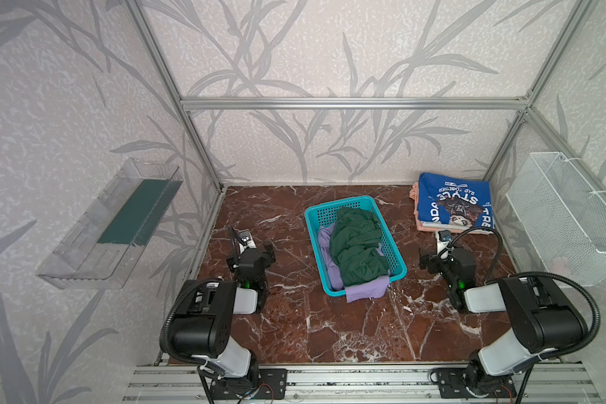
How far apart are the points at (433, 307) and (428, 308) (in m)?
0.016
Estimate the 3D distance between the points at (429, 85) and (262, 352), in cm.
100.0
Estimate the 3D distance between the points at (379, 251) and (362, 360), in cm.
34.5
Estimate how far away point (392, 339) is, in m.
0.829
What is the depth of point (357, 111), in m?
1.023
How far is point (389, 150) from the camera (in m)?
1.161
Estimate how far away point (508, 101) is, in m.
0.966
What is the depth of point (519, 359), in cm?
54.6
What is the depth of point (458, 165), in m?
1.221
